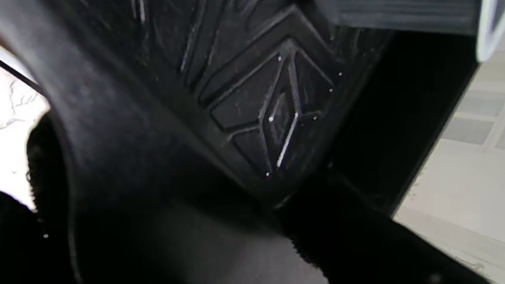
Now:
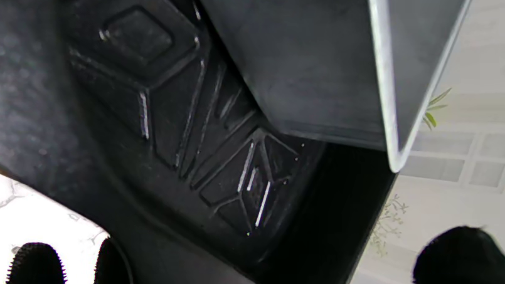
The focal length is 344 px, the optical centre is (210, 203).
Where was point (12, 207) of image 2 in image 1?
[11, 130]
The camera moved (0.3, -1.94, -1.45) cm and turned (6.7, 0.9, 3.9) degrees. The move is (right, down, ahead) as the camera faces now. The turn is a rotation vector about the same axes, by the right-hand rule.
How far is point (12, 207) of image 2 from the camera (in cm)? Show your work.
Same point in image 1: (11, 130)
Lens distortion: small
Corrected for the turn = (11, 130) rotated by (-6.7, -0.9, -3.9) degrees = (4, 184)
Parallax in y = 184 - 207 = -23 px
Pixels from centre = 184 - 203 = -19 px
Depth = (focal length * move down - pixels from centre * move ahead) / parallax = (344 * (-1.94) - (-19) * (-1.45)) / (-23) = (-667.36 - 27.55) / (-23) = -694.91 / (-23) = 30.2 cm
